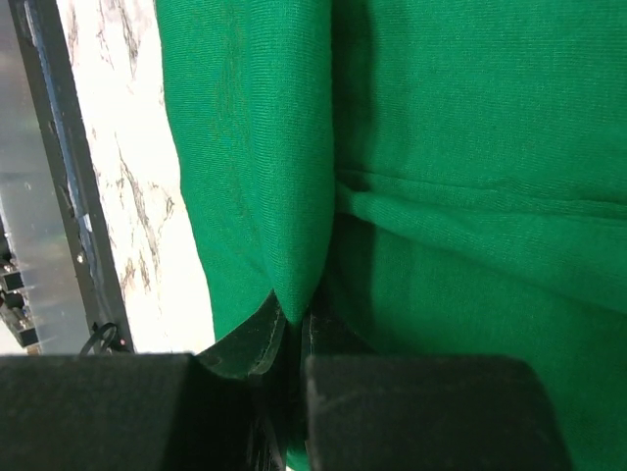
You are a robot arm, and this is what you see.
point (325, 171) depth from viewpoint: 11 cm
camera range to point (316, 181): 10 cm
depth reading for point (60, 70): 31 cm
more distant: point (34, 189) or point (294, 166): point (34, 189)
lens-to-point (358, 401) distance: 3 cm
